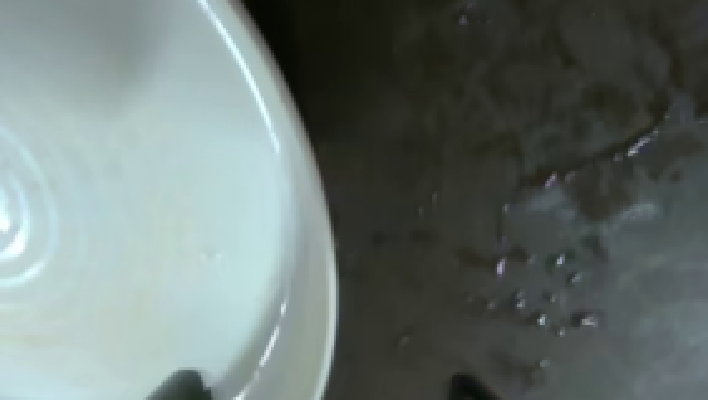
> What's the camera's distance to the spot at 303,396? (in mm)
152 millimeters
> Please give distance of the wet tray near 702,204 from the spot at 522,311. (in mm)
40 millimeters
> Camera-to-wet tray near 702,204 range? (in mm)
124 millimeters
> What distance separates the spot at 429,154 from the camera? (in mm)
130 millimeters
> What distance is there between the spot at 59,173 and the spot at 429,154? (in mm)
82 millimeters
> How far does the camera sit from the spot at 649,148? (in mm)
122 millimeters
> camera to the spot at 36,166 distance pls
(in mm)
147 millimeters
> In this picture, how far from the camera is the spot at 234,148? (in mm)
135 millimeters
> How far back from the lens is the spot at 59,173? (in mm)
147 millimeters
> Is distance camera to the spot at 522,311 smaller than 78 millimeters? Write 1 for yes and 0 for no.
0
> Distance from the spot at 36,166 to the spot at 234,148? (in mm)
49 millimeters
